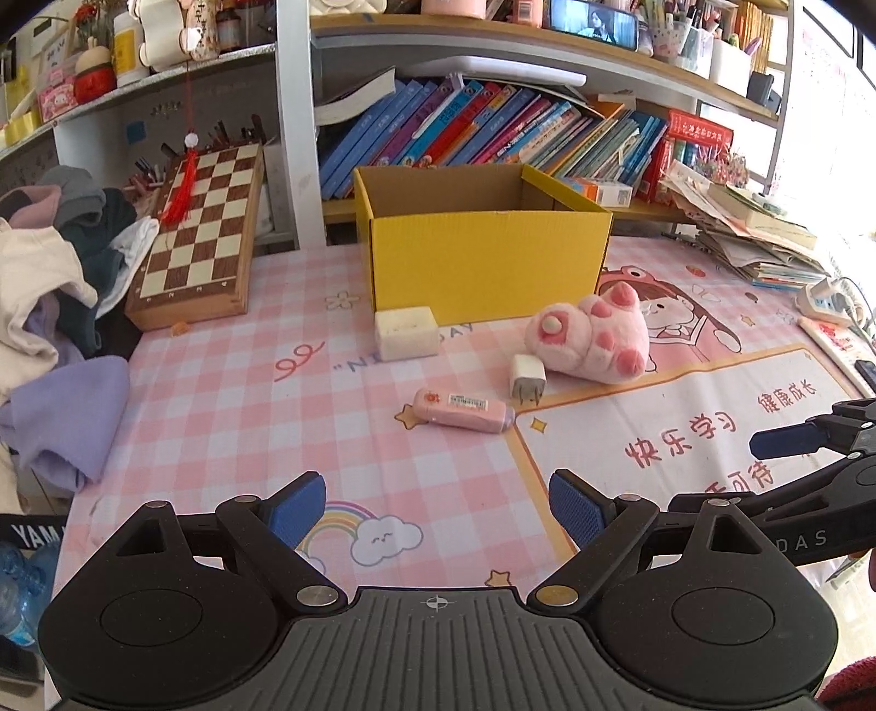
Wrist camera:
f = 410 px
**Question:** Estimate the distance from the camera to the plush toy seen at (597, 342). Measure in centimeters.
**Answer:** 30.0 cm.

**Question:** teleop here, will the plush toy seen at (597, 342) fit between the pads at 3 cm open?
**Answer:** No.

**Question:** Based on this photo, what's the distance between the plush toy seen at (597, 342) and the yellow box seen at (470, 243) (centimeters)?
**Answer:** 13.7 cm.

